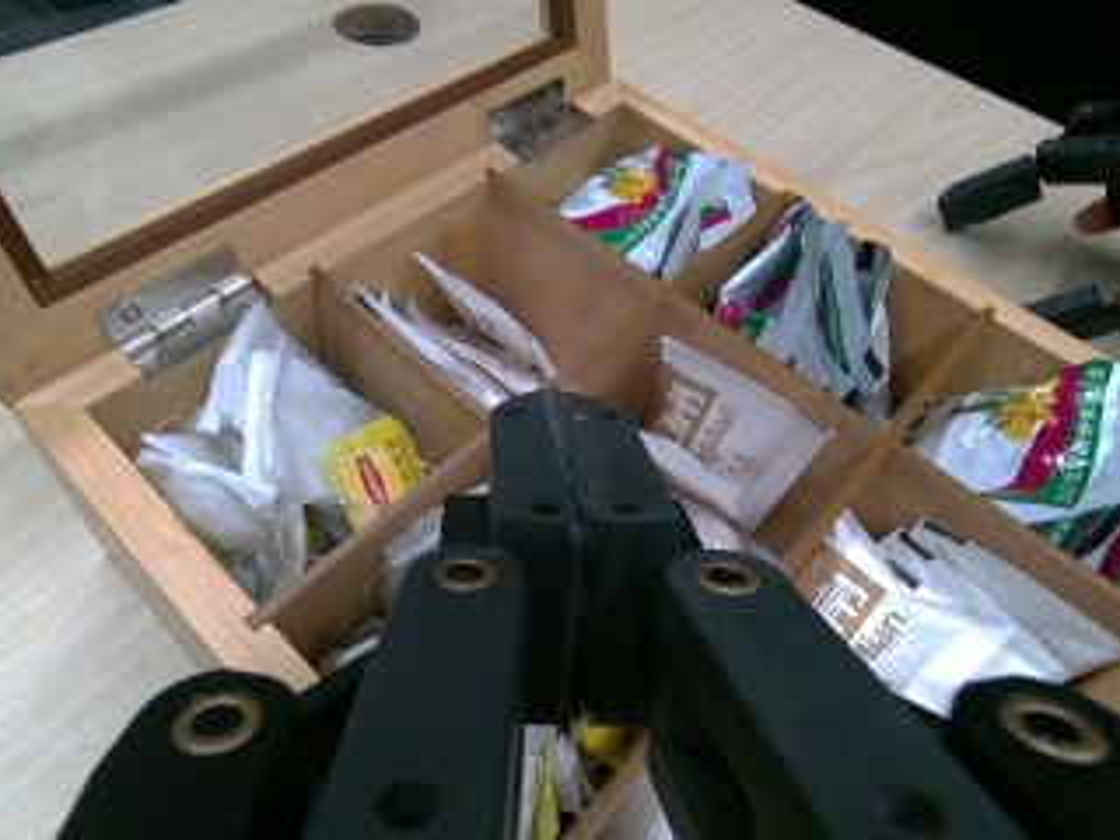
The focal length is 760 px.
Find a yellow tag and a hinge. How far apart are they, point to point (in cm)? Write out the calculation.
Yellow tag: at (372, 467), depth ≈ 18.8 cm
Hinge: at (183, 309), depth ≈ 19.5 cm
Offset across the image ≈ 6.4 cm
Depth offset = 19.5 - 18.8 = 0.7 cm
Distance = sqrt(offset across the image^2 + depth offset^2) = sqrt(6.4^2 + 0.7^2) = 6.4 cm
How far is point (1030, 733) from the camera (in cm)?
5.6
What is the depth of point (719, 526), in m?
0.20
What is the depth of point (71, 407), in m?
0.17
